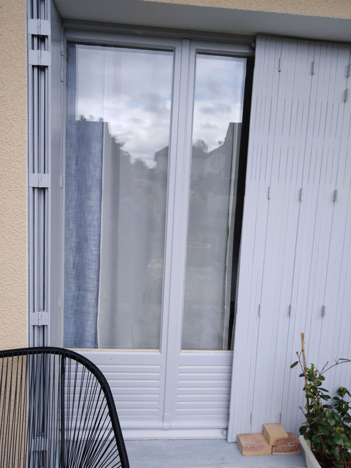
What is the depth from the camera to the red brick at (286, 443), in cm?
201.6
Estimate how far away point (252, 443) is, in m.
1.972
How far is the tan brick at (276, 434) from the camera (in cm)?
200.4
